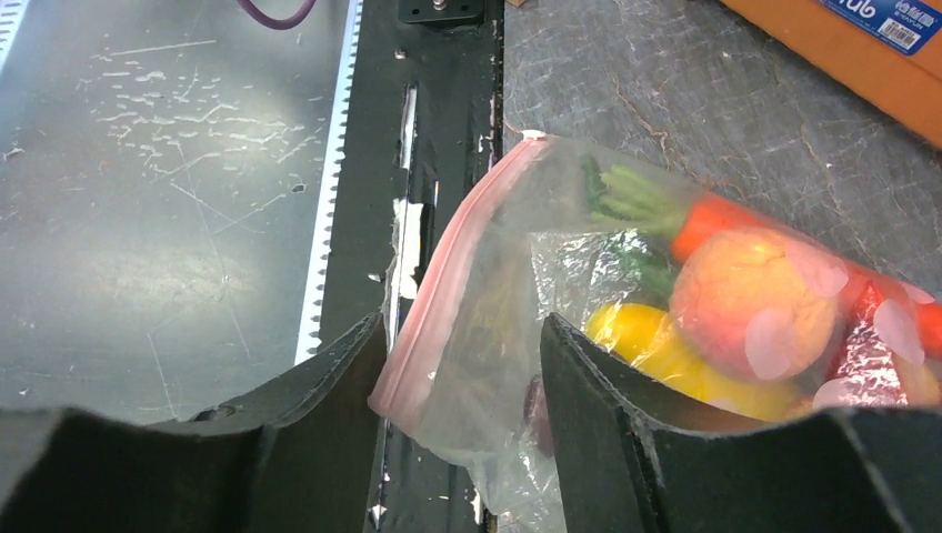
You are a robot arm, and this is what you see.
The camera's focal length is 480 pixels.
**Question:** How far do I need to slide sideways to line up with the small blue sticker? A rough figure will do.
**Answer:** Right 23 cm

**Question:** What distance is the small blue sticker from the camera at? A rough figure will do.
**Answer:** Roughly 25 cm

